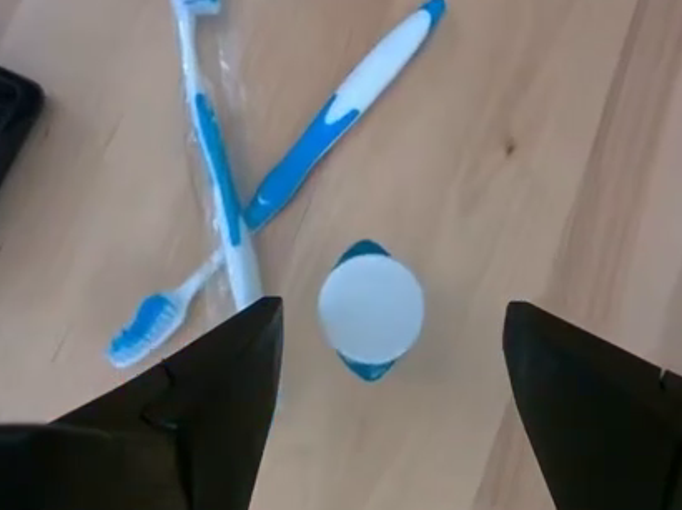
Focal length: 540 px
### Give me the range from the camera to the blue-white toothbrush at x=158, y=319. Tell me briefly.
Roughly 194 mm from the viewpoint.

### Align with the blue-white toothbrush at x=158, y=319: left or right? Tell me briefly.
Hmm, left.

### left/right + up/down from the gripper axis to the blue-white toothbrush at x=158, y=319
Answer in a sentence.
Go 77 mm to the left and 42 mm down.

